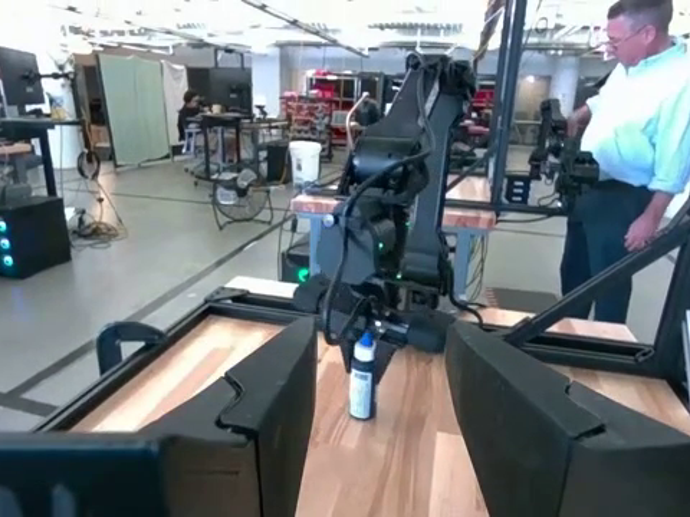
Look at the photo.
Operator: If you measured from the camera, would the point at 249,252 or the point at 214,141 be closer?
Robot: the point at 249,252
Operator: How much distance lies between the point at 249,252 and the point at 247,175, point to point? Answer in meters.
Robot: about 1.44 meters
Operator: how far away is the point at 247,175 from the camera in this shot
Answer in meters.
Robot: about 5.24 meters
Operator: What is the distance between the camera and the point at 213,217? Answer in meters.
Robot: about 5.14 meters
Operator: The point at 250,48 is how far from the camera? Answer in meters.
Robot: about 5.09 meters
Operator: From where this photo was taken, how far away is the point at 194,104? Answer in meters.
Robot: about 5.04 meters
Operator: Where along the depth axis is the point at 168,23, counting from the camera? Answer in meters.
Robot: about 4.95 meters
